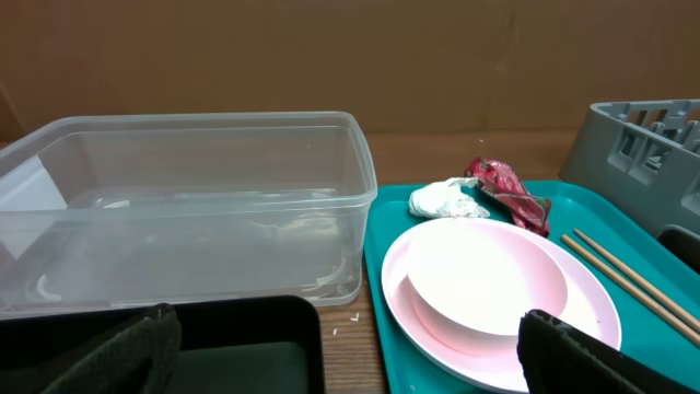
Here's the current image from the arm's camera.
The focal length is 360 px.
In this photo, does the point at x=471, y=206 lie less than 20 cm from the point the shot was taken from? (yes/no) No
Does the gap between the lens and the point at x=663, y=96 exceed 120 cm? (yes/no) No
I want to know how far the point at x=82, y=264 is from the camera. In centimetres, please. The depth is 26 cm.
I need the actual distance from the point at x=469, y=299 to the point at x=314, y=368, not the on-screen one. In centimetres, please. 12 cm
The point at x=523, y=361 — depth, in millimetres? 94 mm from the camera.
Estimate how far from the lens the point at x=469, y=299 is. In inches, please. Around 10 in.
